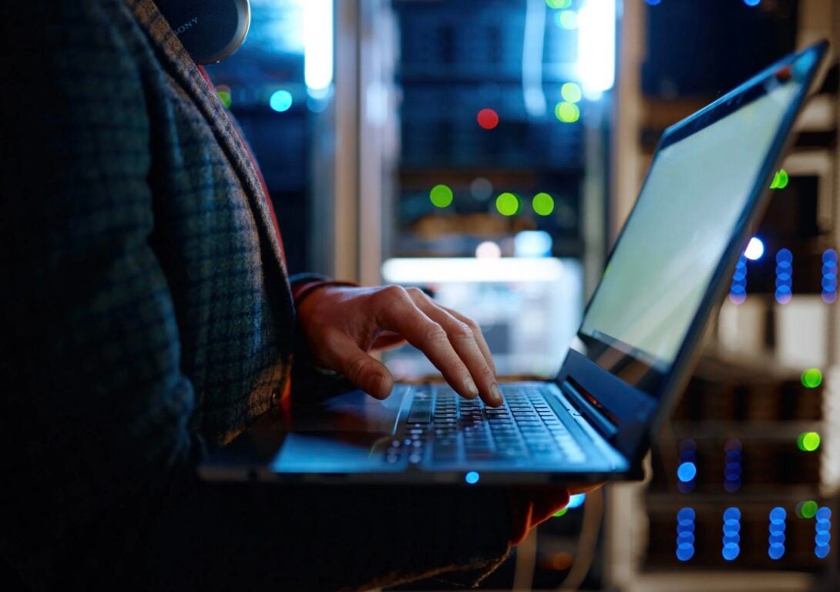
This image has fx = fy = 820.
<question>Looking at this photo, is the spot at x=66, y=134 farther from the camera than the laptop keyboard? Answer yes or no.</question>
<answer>No.</answer>
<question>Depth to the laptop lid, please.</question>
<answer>About 462 millimeters.</answer>
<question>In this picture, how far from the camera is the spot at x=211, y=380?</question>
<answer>About 446 millimeters.</answer>
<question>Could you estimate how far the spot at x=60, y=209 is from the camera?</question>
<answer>359 millimeters from the camera.</answer>
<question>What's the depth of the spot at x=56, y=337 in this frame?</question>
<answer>It's roughly 357 millimeters from the lens.</answer>
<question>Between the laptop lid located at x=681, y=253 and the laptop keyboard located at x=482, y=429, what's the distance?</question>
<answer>It comes to 150 millimeters.</answer>
